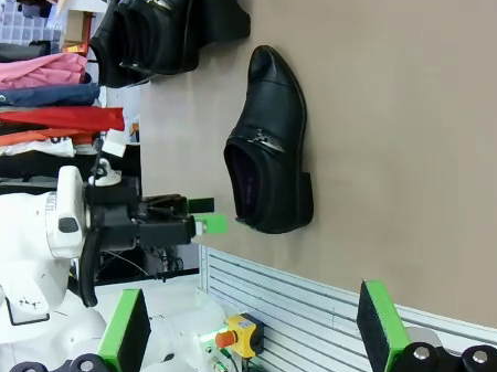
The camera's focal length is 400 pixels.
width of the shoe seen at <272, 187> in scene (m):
0.103
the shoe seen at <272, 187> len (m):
0.264
